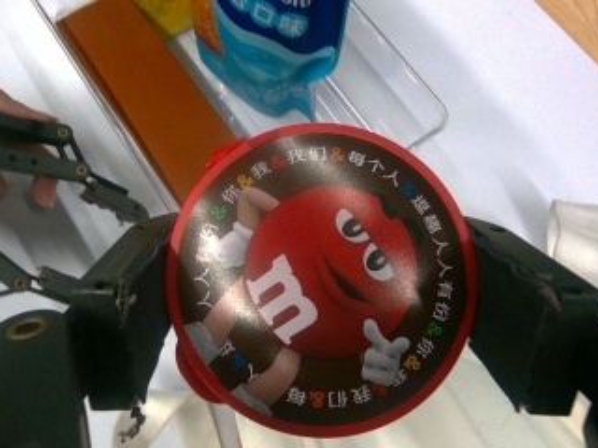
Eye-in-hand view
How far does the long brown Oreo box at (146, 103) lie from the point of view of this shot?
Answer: Approx. 23 cm.
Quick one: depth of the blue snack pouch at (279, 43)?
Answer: Approx. 21 cm.
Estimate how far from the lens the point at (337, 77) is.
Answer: Approx. 31 cm.
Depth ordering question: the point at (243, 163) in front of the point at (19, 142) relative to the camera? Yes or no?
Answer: Yes.
